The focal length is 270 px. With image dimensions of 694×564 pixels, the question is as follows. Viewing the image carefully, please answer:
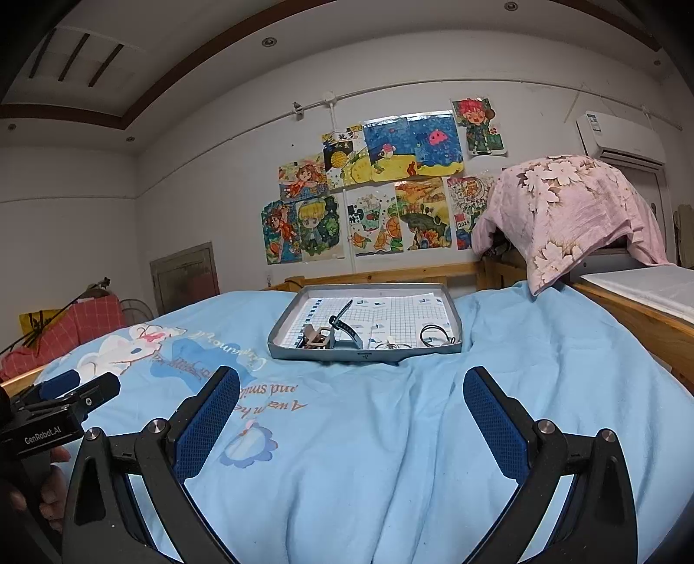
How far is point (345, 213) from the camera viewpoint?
138.2 centimetres

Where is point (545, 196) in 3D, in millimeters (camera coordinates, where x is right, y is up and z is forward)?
(456, 224, 467)

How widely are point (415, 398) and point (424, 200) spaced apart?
1.160 m

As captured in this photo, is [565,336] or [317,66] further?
[317,66]

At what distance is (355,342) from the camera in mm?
442

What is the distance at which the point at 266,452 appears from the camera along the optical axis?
194 millimetres

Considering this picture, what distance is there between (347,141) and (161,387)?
141.4 centimetres

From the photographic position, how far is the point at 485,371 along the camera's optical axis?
94mm

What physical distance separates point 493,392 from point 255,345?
18.79 inches

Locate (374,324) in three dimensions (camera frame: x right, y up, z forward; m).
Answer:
(0.050, -0.064, 0.534)

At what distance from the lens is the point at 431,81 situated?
3.578 feet

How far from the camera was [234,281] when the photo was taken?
1.677 m

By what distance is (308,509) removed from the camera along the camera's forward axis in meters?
0.137

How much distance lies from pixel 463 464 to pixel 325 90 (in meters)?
1.764

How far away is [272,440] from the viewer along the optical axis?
213 mm

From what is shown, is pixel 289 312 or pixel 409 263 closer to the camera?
pixel 289 312

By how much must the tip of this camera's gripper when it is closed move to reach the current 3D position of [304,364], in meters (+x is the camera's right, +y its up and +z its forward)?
(-0.078, -0.086, 0.311)

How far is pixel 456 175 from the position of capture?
1176 mm

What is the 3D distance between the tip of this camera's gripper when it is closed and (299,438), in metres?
0.140

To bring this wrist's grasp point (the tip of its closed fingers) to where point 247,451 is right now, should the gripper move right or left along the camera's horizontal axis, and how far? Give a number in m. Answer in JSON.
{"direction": "left", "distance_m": 0.092}

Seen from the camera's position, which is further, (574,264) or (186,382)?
(574,264)

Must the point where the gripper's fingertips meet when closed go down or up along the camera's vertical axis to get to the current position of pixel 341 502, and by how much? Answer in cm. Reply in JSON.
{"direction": "down", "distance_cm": 11.1}

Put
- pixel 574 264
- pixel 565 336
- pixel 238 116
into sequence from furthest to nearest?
pixel 238 116
pixel 574 264
pixel 565 336

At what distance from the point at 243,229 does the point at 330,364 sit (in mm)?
1410

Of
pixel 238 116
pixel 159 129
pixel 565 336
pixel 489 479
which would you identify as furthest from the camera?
pixel 159 129

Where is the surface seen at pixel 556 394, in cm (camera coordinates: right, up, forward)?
(19.8, -9.7, 18.4)

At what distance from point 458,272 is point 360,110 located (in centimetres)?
103.3
